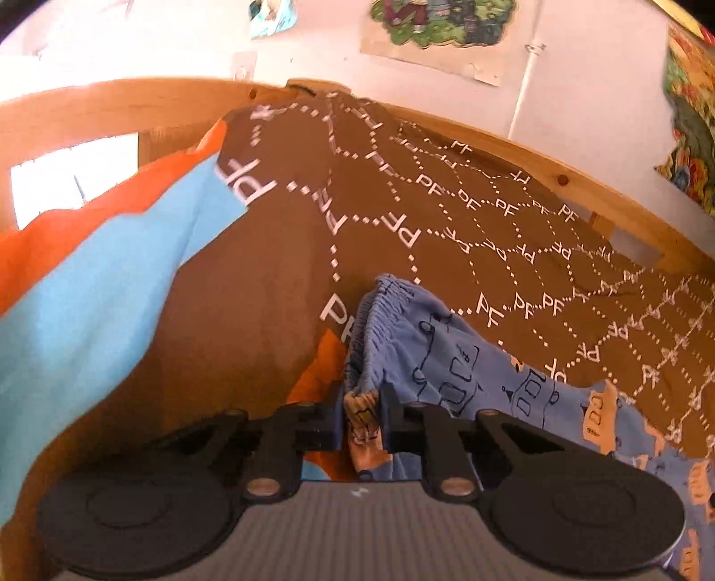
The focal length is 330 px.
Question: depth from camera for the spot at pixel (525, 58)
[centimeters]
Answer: 40.9 centimeters

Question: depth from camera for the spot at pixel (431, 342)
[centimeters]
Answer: 19.9 centimeters

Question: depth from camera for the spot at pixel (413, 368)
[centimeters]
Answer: 18.7 centimeters

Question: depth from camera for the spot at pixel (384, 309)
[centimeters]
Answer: 18.6 centimeters

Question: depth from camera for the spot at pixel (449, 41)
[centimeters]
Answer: 43.0 centimeters

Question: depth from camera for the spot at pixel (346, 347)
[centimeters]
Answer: 18.3 centimeters

